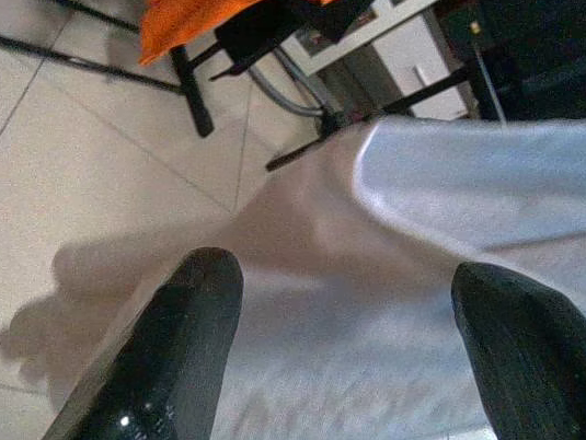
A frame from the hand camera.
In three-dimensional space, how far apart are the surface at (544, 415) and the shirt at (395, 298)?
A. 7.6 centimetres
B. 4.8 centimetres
B.
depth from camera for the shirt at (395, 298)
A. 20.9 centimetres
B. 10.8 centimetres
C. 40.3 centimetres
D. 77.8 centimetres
B.
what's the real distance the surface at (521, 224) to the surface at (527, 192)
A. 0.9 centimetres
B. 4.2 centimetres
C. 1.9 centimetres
A.
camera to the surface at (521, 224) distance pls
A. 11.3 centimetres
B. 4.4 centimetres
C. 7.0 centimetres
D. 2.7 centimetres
A.
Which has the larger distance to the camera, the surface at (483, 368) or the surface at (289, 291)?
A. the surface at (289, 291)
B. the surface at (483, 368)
A.
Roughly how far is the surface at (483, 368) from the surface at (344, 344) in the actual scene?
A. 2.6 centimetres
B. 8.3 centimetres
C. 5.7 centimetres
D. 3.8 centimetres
D.
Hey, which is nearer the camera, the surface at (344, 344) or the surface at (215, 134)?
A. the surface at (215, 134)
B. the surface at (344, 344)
B.
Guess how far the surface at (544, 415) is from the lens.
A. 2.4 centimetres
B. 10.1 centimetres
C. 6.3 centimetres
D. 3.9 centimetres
C.
